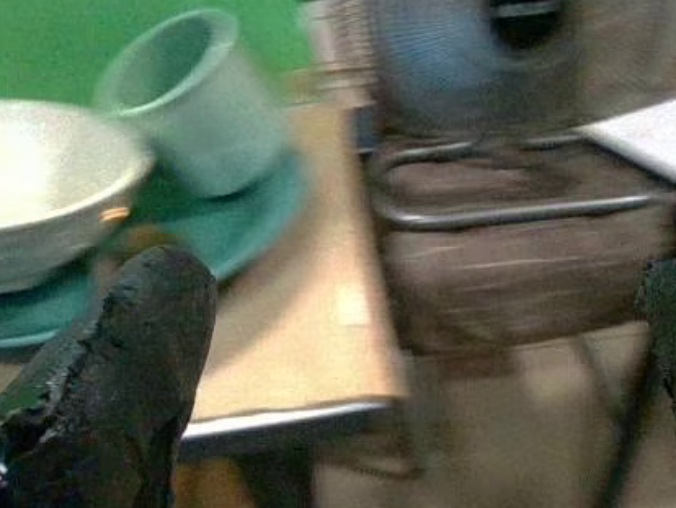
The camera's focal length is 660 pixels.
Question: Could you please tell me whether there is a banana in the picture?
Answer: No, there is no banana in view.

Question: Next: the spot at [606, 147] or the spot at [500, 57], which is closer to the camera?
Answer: The spot at [606, 147] sits closer.

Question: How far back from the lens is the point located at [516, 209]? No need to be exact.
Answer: Around 840 millimeters.

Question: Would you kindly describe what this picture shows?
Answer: A blurry view shows a pale bowl and a light green cup with teal dishware on a wooden-topped table, with dark gripper fingers in front and a brown seat with a metal frame to the right.

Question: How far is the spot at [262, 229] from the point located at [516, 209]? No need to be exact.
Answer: My estimate is 584 millimeters.

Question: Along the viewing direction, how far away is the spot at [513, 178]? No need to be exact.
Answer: Estimated at 902 millimeters.

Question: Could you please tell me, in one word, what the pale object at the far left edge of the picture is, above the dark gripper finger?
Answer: Bowl

